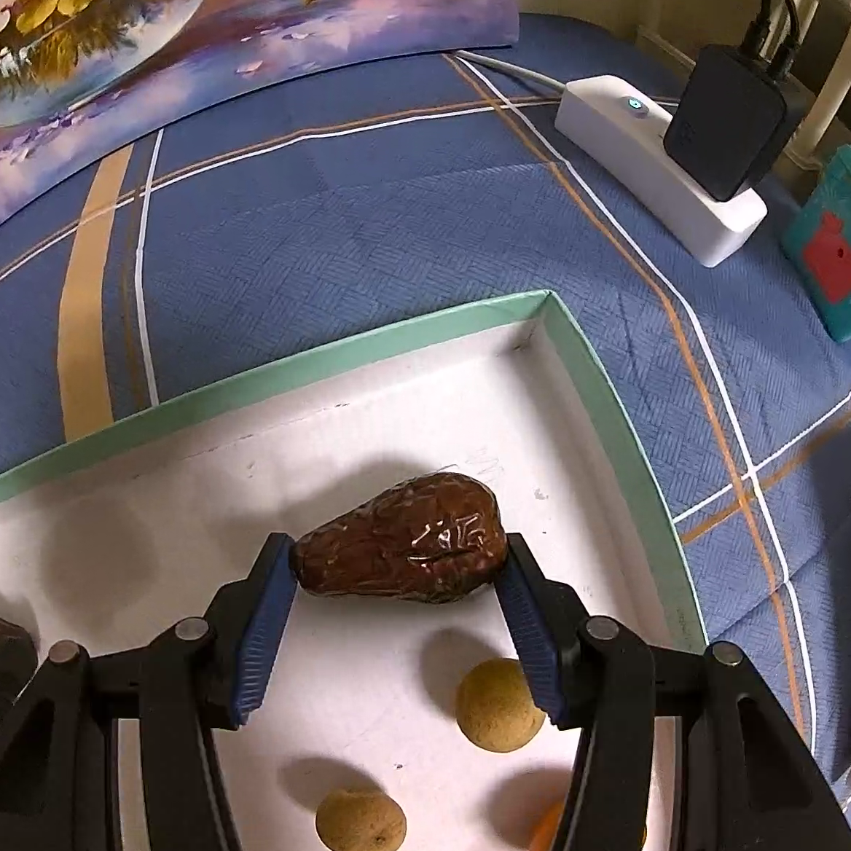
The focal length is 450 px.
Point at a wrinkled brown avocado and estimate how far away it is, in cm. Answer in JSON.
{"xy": [428, 540], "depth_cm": 9.7}
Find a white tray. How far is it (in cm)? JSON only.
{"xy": [116, 538], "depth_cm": 13.1}
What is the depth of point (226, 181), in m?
0.178
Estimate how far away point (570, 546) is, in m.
0.124
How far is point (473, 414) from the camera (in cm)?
13.8
